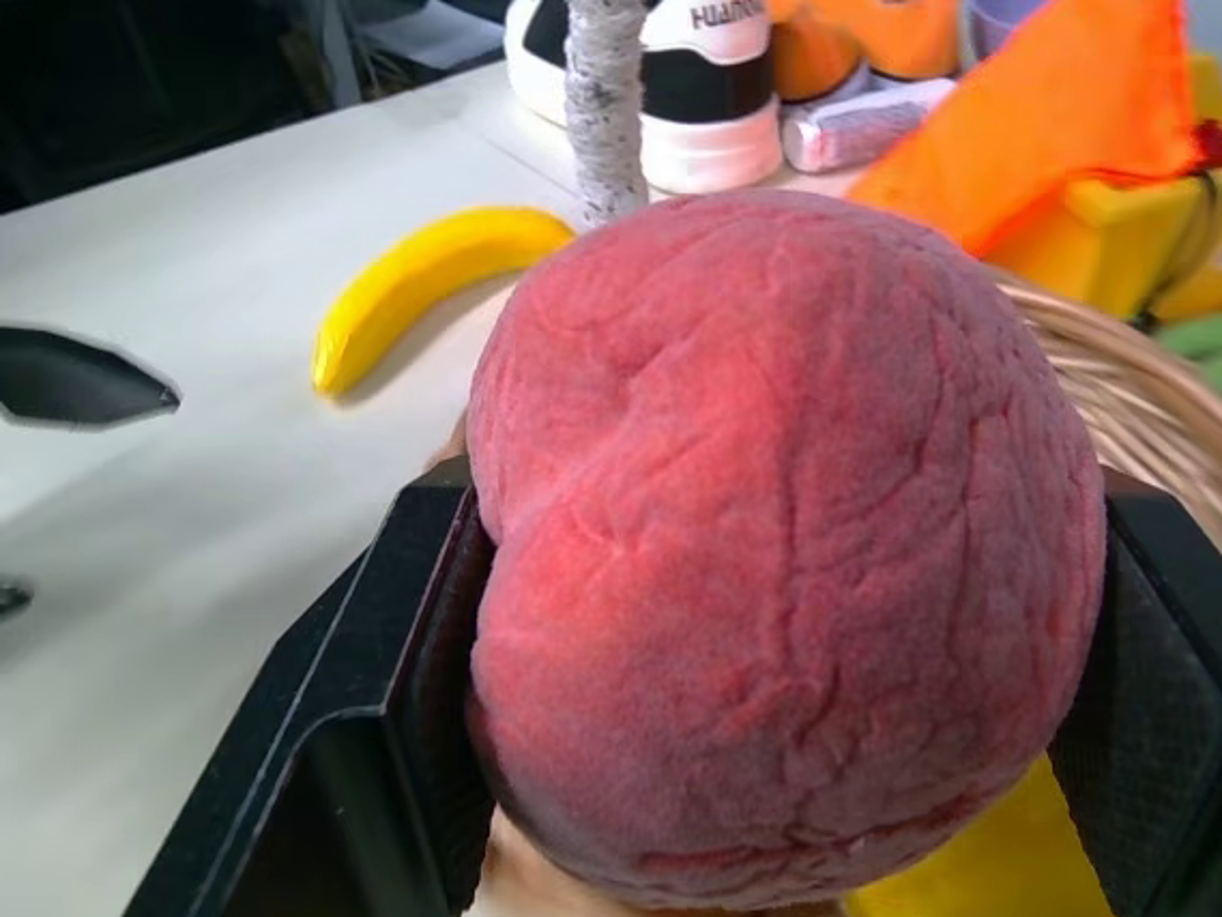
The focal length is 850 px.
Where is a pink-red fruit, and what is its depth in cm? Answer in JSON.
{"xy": [782, 544], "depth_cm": 5.8}
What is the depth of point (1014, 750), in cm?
6.3
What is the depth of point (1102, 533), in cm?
7.0
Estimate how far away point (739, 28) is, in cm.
44.1
